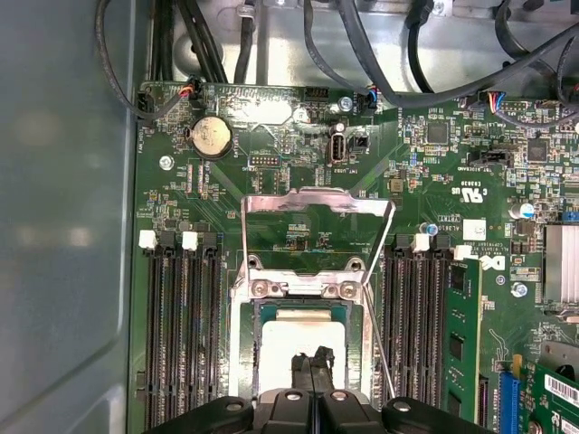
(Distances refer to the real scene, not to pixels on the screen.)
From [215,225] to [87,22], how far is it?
10.5 cm

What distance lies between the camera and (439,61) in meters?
0.21

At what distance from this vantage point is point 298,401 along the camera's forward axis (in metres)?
0.11

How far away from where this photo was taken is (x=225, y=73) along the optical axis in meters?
0.21

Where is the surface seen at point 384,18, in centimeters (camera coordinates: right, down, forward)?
(5.8, -12.2, 21.2)

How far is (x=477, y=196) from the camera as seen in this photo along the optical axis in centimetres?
19.9

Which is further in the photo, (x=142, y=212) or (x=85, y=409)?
(x=142, y=212)

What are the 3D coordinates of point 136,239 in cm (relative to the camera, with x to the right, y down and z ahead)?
(-8.0, 0.9, 18.9)

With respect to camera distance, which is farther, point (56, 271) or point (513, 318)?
point (513, 318)

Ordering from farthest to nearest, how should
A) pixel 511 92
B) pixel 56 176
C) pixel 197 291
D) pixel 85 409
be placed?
pixel 511 92
pixel 197 291
pixel 85 409
pixel 56 176

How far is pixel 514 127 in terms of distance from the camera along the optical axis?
20.1cm

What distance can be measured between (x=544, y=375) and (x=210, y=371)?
166 millimetres

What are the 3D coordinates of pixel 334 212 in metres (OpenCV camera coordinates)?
(0.025, -0.005, 0.195)

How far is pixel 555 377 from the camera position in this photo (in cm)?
16.5

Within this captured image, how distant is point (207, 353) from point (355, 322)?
8.0 cm

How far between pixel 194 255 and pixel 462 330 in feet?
0.46

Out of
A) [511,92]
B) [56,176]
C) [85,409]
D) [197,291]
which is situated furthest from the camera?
[511,92]

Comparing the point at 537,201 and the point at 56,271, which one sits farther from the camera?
the point at 537,201

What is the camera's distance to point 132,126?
18.6cm

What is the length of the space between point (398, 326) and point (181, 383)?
119 millimetres

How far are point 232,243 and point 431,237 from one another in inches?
4.13

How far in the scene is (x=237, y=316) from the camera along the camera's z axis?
18.9 centimetres

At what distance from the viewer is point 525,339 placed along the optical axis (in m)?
0.20
